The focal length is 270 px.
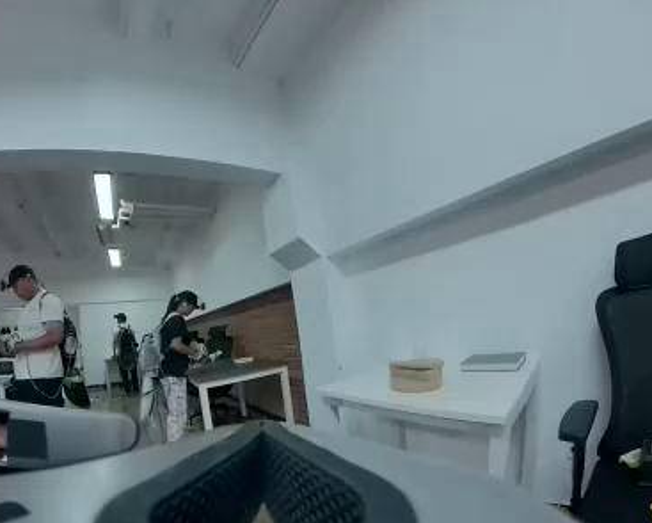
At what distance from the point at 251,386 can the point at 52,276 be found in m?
5.578

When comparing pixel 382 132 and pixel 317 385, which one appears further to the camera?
pixel 317 385

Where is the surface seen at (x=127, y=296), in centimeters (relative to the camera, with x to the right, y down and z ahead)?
(-466.4, 75.6, 515.0)

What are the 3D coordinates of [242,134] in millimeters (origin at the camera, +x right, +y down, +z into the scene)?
(-556, -917, 1762)

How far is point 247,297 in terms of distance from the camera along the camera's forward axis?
2.870 m

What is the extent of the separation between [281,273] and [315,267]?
58.1 cm

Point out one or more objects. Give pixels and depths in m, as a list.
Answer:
- box [418, 374]: 0.930 m

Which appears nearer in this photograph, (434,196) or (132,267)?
(434,196)

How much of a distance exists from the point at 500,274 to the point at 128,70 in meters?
2.454

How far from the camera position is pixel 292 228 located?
5.831ft

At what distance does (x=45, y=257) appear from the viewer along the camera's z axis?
412.3cm

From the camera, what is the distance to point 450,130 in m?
1.154

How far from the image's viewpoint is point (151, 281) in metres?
5.644

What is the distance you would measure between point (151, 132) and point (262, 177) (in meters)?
0.813

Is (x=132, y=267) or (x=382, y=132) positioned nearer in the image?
(x=382, y=132)

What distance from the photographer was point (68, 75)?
3.377ft

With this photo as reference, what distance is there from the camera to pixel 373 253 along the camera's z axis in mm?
1701

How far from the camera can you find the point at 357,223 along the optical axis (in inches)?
62.18
